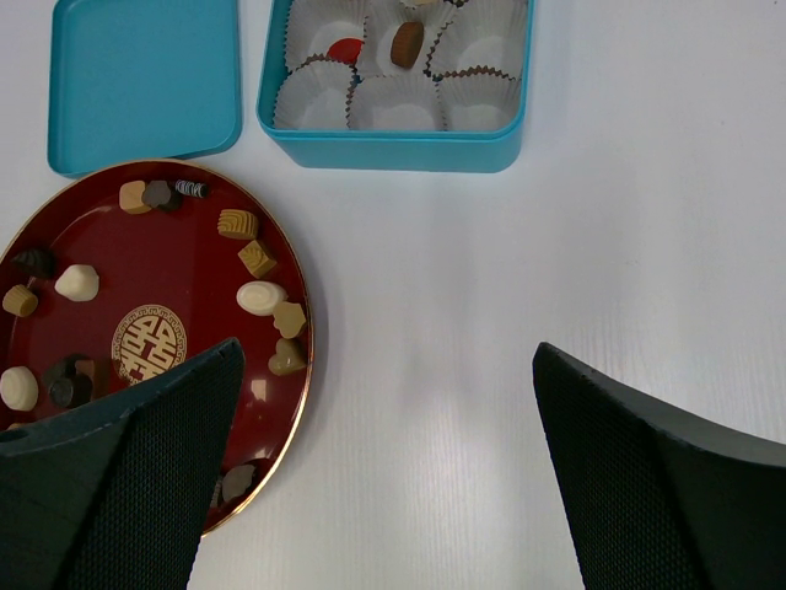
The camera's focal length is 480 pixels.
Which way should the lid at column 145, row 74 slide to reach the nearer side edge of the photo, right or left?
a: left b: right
a
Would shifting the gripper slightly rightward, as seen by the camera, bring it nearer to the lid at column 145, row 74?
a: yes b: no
b
